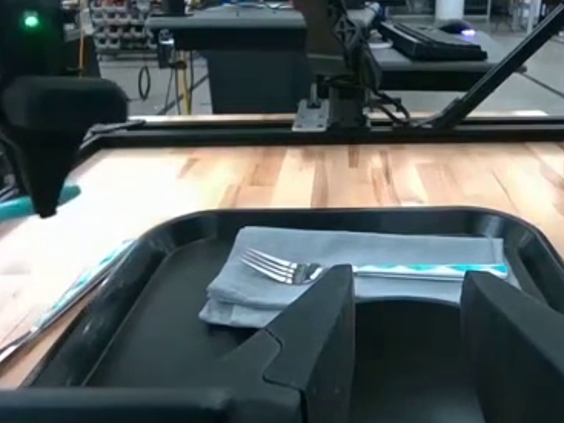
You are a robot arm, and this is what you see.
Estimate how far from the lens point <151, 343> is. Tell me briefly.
In this image, the depth of point <151, 343> is roughly 14.2 inches.
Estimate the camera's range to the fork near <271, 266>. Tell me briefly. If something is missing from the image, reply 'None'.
The camera is separated from the fork near <271, 266> by 16.3 inches.
